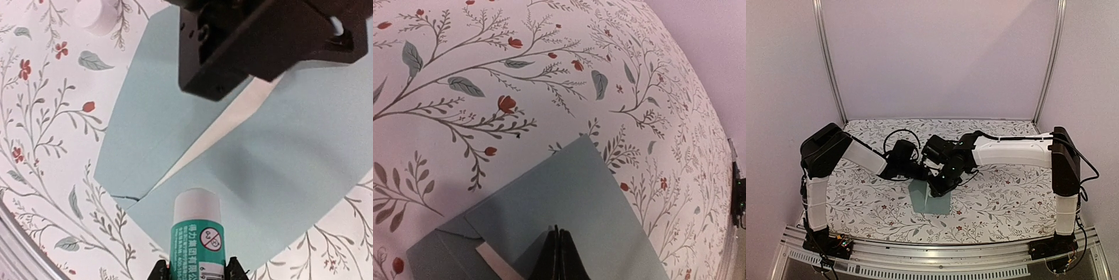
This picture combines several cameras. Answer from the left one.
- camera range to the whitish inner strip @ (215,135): 0.147 meters
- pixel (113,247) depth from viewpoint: 0.174 meters
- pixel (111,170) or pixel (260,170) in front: pixel (260,170)
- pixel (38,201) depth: 0.187 meters
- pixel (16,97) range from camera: 0.179 meters
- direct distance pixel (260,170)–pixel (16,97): 0.210 meters
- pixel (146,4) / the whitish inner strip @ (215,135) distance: 0.100 meters
